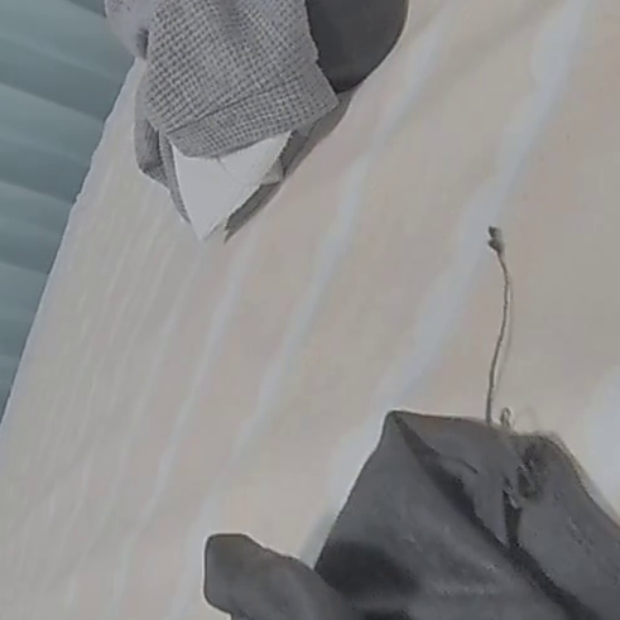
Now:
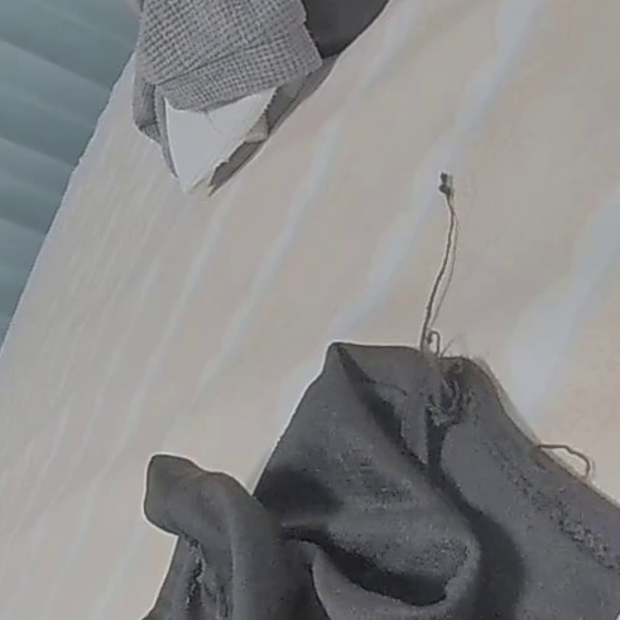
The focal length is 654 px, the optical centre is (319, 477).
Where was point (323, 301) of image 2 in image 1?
[368, 360]
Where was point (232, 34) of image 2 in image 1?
[244, 78]
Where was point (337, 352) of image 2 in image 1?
[395, 423]
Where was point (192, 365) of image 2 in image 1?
[225, 422]
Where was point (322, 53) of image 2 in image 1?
[337, 91]
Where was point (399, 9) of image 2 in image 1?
[416, 42]
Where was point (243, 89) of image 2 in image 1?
[257, 133]
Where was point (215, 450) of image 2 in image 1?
[268, 520]
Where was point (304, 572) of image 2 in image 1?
out of view
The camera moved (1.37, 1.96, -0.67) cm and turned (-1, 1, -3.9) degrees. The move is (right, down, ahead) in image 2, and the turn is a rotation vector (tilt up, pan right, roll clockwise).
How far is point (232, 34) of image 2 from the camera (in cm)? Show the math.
In image 1: (244, 78)
Lens distortion: too large to triangulate
Depth by eye ≈ 24.9 cm
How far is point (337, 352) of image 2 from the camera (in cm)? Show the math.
In image 1: (395, 423)
Lens distortion: small
Without the rotation = (395, 423) rotated by (1, -1, 3.9) degrees = (387, 417)
Shift in y = 417 - 352 = 65 px
Pixels from centre = 417 - 477 = -60 px
Depth = (focal length * move down - pixels from centre * move ahead) / shift = (654 * 1.96 - (-60) * (-0.67)) / 65 = (1281.84 - 40.2) / 65 = 1241.64 / 65 = 19.1 cm
